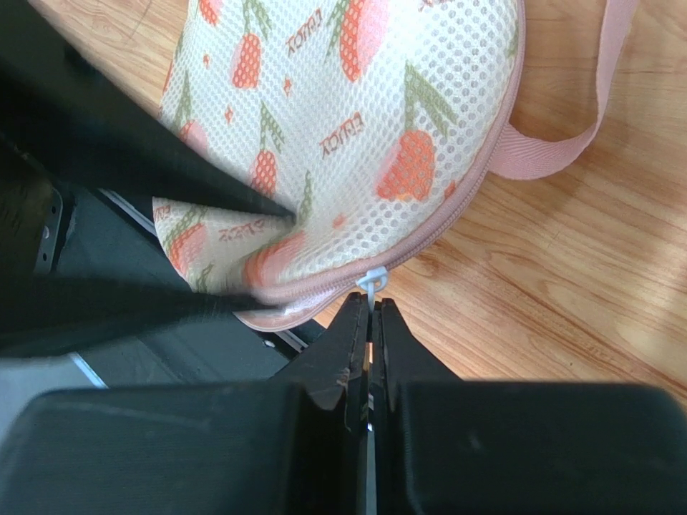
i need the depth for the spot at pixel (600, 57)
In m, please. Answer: around 0.15 m
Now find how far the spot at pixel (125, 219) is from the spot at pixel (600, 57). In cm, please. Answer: around 29 cm
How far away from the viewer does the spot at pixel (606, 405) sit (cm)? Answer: around 3 cm
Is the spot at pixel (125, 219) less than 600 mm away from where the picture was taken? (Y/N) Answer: Y
